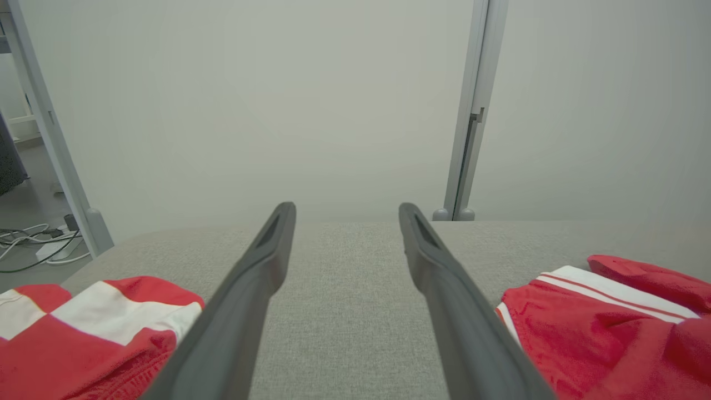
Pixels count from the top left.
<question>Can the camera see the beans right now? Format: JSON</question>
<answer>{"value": false}</answer>
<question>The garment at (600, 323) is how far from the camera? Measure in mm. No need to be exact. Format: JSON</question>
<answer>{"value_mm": 199}</answer>
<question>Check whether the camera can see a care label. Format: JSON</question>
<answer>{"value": false}</answer>
